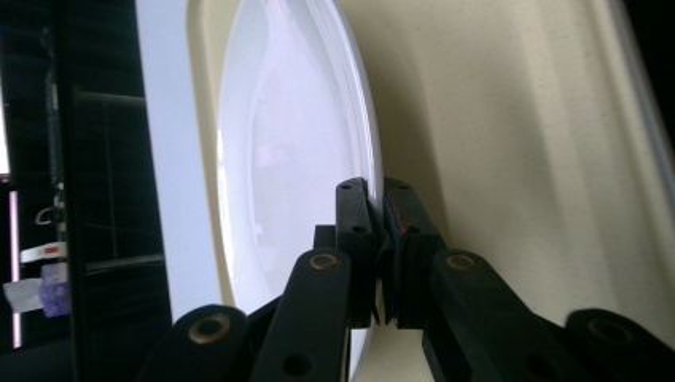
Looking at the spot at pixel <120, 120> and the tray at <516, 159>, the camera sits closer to the tray at <516, 159>.
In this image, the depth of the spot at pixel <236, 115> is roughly nine inches.
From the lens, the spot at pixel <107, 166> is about fifty-eight inches away.
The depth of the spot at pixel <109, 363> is fifty-four inches.
